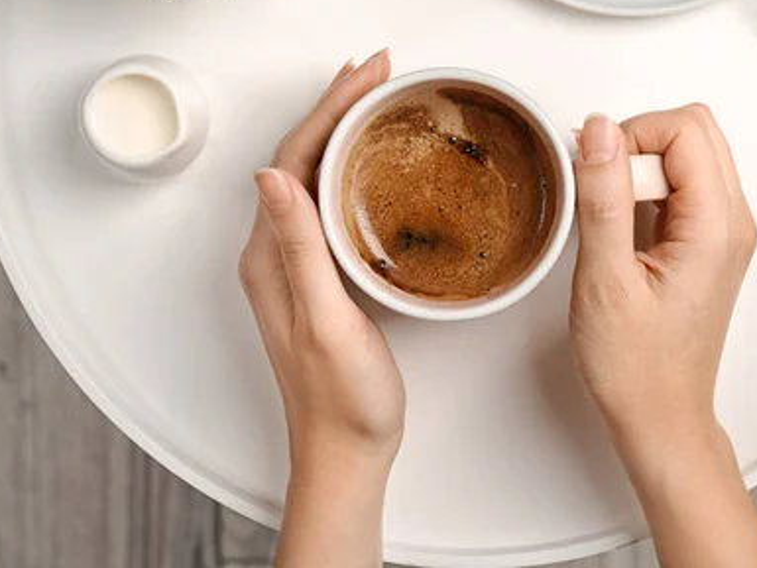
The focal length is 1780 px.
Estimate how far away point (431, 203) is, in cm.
69.3
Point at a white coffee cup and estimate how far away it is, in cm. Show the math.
Pixel: (559, 168)
Edges: (319, 207), (661, 175)
Apparent size = sqrt((661 - 319)**2 + (207 - 175)**2) = 343 px
True size ~ 12.8 cm
Distance from the camera = focal length * true size / apparent size = 1780 * 12.8 / 343 = 66.4 cm
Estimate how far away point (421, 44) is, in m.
0.718
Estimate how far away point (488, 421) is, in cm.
72.0
